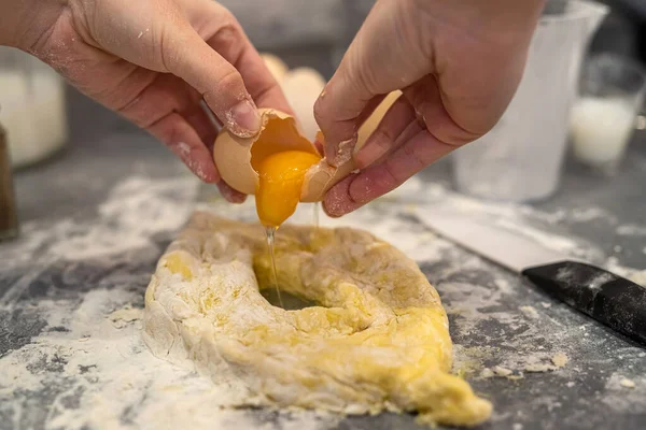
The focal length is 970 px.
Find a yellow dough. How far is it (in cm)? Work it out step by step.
Location: (319, 341)
Edge pixels: (154, 276), (490, 405)
Size in the image = sqrt((490 - 154)^2 + (405 - 276)^2) = 360 px
Actual size ≈ 21.0 cm
Depth = focal length * actual size / size in the image = 970 * 21.0 / 360 = 56.6 cm
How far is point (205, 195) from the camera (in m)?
0.817
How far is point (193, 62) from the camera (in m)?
0.576
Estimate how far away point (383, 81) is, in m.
0.535
